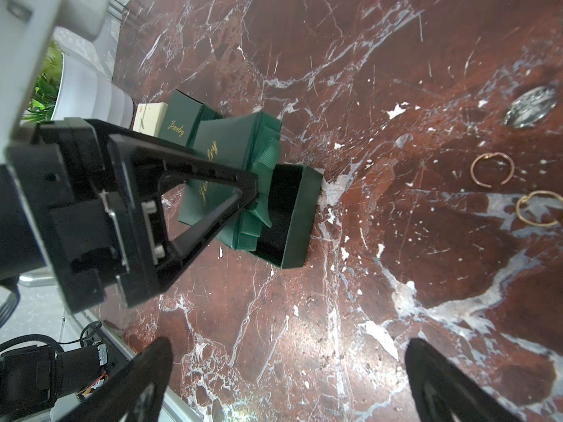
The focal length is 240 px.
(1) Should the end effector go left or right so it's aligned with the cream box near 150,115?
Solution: left
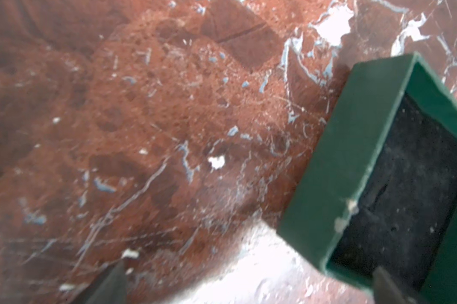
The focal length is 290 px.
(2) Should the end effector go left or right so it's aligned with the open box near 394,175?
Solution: right
